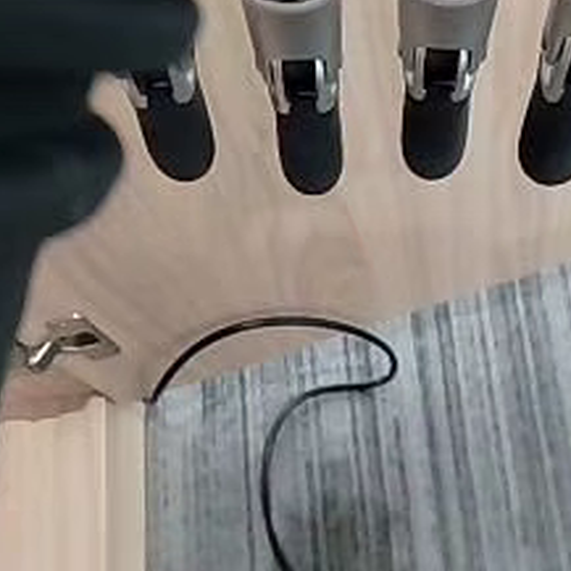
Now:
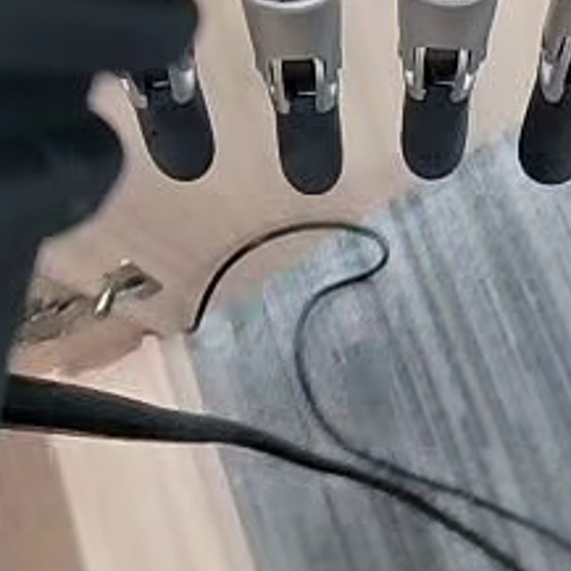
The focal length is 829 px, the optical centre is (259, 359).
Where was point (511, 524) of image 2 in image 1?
out of view
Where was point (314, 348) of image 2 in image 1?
[286, 453]
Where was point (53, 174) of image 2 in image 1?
on the gripper
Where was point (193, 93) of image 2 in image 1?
on the gripper
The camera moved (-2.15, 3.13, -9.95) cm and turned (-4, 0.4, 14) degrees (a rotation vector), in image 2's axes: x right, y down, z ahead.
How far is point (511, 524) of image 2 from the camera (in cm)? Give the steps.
Same point in image 1: out of view, so can't triangulate
Estimated depth ≈ 65.4 cm
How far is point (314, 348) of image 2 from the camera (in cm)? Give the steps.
Same point in image 1: (286, 453)
Lens distortion: small
With the camera's turn undone = (286, 453) rotated by (4, -0.4, -14) degrees = (295, 387)
Disparity in y = 387 - 348 = 39 px
Pixels from centre = 387 - 359 = 28 px
Depth = (focal length · move down - pixels from centre · move ahead) / disparity = (829 · 3.13 - 28 · (-9.95)) / 39 = (2594.77 - (-278.6)) / 39 = 2873.37 / 39 = 73.7 cm
